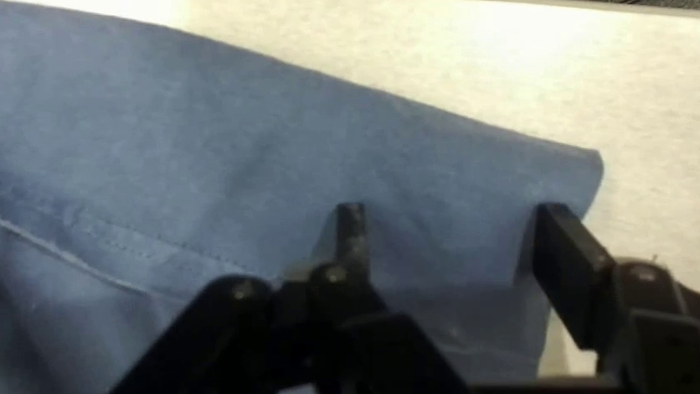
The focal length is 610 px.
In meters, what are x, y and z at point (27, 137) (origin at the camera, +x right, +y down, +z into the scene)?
(-0.098, -0.018, 0.183)

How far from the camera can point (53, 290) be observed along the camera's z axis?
20.9cm

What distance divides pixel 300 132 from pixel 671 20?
0.122m

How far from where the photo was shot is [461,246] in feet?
0.575

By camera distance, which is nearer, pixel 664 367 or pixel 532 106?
pixel 664 367

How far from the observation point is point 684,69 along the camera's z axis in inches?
7.64

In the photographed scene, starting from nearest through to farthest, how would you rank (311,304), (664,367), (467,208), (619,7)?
(664,367) → (311,304) → (467,208) → (619,7)

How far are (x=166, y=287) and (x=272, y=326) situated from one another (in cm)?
8.2

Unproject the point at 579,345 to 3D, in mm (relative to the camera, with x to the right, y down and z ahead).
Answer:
(52, 33, 143)

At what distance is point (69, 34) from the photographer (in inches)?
7.24

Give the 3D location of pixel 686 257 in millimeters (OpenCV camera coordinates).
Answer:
(108, 19, 201)

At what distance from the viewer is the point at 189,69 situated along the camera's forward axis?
182 millimetres

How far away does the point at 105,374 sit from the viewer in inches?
8.25

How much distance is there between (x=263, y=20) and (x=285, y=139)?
0.159 feet

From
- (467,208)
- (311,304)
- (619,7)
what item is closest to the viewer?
(311,304)

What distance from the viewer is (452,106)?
200mm

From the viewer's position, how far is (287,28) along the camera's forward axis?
0.201m

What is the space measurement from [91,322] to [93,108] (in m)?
0.075

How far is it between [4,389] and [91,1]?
0.129 m

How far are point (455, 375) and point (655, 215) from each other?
5.43 inches

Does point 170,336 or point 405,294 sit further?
point 405,294

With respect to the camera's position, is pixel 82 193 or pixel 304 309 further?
pixel 82 193

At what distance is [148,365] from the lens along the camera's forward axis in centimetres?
9.8
